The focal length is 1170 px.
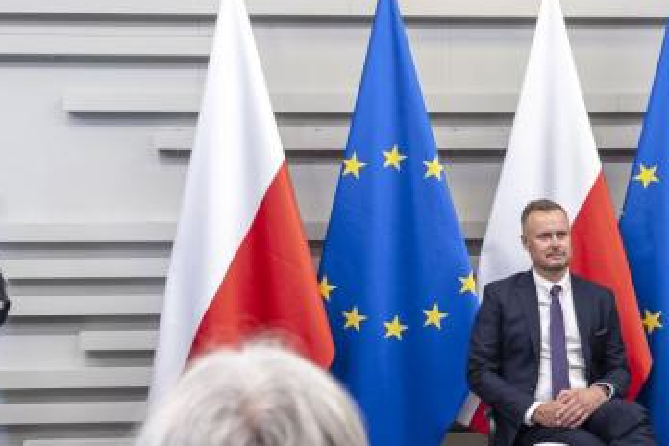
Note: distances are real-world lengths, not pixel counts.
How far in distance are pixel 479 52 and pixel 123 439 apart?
2069mm

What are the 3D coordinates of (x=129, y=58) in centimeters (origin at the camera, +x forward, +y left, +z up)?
(466, 79, 63)

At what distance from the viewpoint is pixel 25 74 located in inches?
184

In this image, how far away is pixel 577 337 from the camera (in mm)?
3884

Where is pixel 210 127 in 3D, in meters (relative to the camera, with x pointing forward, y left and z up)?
(4.26, 0.44, 0.34)

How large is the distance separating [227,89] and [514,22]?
119 cm

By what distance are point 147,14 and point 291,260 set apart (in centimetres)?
119

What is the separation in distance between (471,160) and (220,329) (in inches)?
48.9

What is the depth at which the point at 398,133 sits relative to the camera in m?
4.27

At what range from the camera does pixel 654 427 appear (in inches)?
162

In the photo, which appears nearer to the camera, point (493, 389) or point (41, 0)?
point (493, 389)

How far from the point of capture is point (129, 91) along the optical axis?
4.63 meters

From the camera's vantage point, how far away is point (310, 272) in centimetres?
416

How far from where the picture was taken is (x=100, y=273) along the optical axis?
4.62m

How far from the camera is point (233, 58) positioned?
170 inches

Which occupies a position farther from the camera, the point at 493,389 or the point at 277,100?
the point at 277,100

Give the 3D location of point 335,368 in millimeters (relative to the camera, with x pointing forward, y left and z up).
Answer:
(4246, -4, -529)

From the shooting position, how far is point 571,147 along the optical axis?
4291mm

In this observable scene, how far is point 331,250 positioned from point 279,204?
255mm

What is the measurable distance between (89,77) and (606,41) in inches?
80.4
